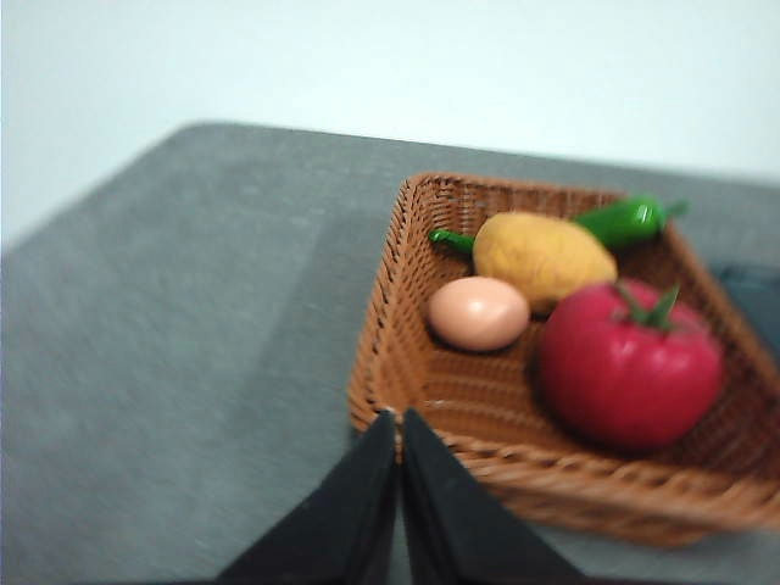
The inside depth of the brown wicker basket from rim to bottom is 53 millimeters.
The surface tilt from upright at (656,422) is 4 degrees.
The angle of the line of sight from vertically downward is 58 degrees.
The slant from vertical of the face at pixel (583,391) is 1 degree.
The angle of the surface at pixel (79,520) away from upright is 90 degrees.
